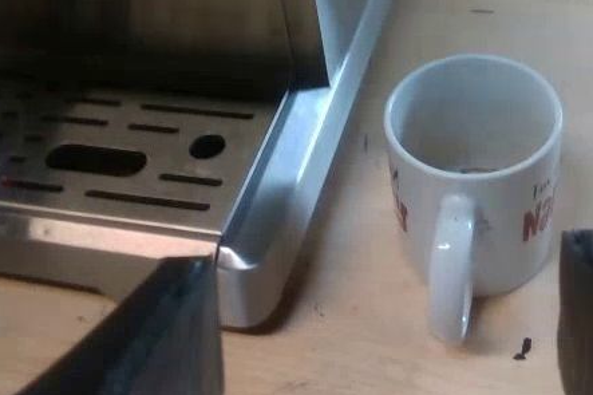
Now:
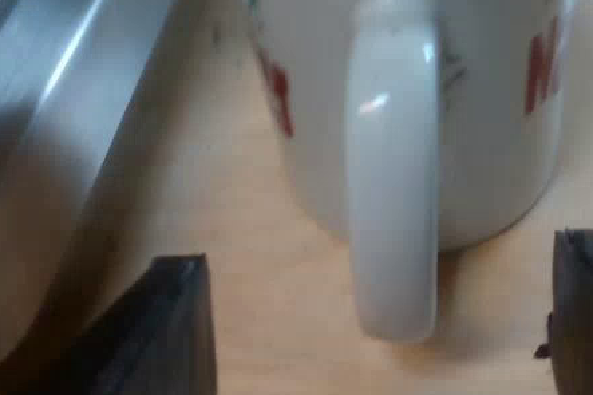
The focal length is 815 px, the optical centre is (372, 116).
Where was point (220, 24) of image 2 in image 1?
[369, 134]
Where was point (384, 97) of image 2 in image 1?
[448, 247]
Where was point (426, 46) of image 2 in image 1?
[469, 223]
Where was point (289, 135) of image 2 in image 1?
[405, 231]
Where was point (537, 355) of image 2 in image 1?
[515, 358]
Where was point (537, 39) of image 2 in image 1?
[528, 213]
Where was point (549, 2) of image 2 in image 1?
[534, 197]
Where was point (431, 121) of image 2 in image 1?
[466, 259]
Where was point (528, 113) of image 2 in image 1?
[524, 241]
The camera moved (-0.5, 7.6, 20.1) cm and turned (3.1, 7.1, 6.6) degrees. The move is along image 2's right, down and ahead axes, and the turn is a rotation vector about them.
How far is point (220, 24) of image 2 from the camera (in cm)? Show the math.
Same point in image 1: (369, 134)
Lens distortion: small
With the camera's turn undone = (369, 134) rotated by (-3.1, -7.1, -6.6) degrees = (272, 185)
Disparity in y = 185 - 24 = 161 px
Pixels from centre = 185 - 116 = 69 px
Depth = (focal length * move down - pixels from centre * move ahead) / disparity = (815 * 7.6 - 69 * 20.1) / 161 = (6194 - 1386.9) / 161 = 4807.1 / 161 = 29.9 cm
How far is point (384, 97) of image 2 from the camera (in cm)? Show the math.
Same point in image 1: (448, 247)
Lens distortion: small
With the camera's turn undone = (448, 247) rotated by (-3.1, -7.1, -6.6) degrees = (364, 288)
Disparity in y = 288 - 97 = 191 px
Pixels from centre = 288 - 116 = 172 px
Depth = (focal length * move down - pixels from centre * move ahead) / disparity = (815 * 7.6 - 172 * 20.1) / 191 = (6194 - 3457.2) / 191 = 2736.8 / 191 = 14.3 cm
